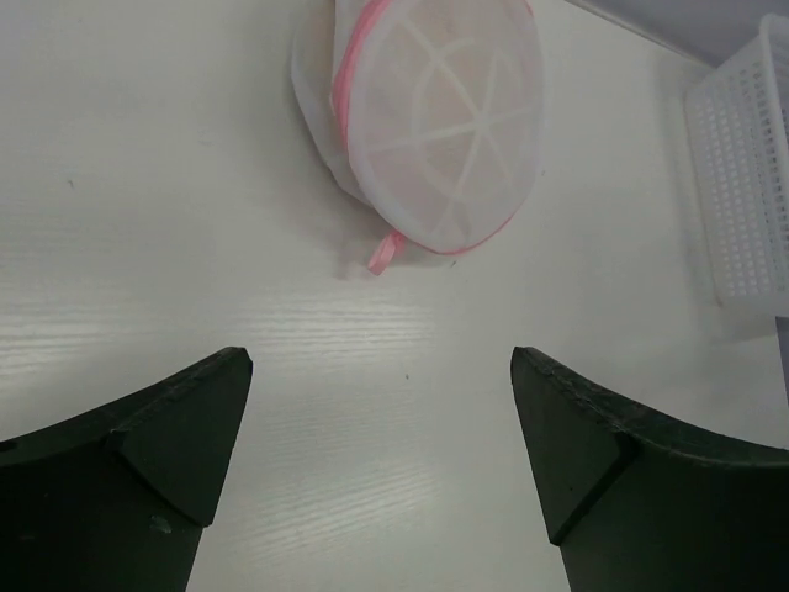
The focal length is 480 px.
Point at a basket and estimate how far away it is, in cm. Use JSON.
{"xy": [735, 111], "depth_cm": 53.4}
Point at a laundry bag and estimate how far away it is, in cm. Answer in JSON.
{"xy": [434, 116], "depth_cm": 27.0}
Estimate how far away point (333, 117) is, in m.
0.286
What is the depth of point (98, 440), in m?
0.078
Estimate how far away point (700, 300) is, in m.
0.565
